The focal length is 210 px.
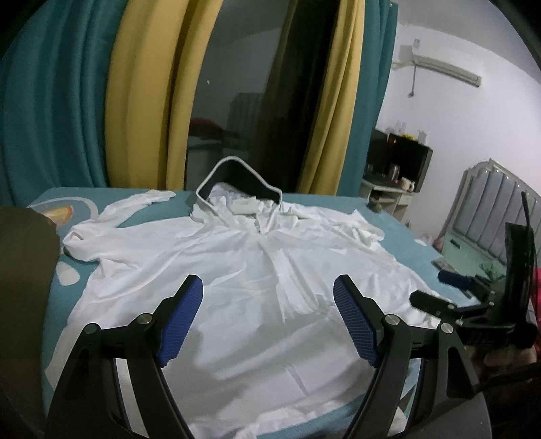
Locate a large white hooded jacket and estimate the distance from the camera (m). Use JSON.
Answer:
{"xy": [243, 270], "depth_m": 0.306}

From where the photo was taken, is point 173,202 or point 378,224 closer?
point 173,202

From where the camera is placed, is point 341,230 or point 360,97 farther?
point 360,97

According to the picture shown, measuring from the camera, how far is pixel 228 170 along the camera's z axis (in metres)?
0.541

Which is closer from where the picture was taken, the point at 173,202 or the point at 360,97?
the point at 173,202

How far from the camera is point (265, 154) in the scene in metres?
1.282

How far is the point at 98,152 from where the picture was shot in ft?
1.330

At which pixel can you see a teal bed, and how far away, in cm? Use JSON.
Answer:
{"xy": [399, 230], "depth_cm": 56.0}

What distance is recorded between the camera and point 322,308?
10.09 inches

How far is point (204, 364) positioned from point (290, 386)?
8.8cm

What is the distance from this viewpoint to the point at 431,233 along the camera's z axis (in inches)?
63.11

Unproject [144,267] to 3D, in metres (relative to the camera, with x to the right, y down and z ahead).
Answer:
(-0.183, 0.066, 0.264)

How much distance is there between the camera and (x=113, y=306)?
0.191 meters

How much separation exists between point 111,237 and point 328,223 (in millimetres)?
468

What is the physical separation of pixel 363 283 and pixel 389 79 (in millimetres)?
2319

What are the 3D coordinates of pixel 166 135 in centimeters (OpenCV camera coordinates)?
(-28.8, -24.5, 50.5)

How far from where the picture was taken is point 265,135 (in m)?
1.237

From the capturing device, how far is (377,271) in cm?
35.2

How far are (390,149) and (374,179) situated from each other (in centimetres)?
54.3
